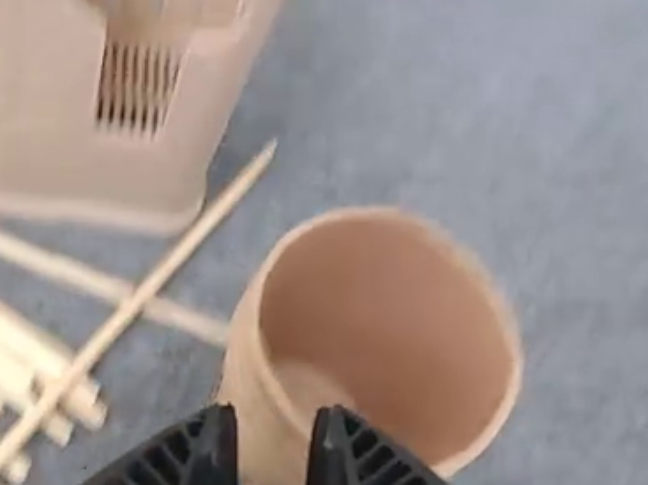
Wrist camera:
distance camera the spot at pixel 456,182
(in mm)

391 mm

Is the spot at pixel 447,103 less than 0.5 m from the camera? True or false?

True

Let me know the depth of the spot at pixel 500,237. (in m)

0.384 m

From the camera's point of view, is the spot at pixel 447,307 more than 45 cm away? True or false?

False

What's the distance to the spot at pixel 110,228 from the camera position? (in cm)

31.2 cm

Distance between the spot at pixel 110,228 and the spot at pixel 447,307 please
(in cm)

14.5 cm

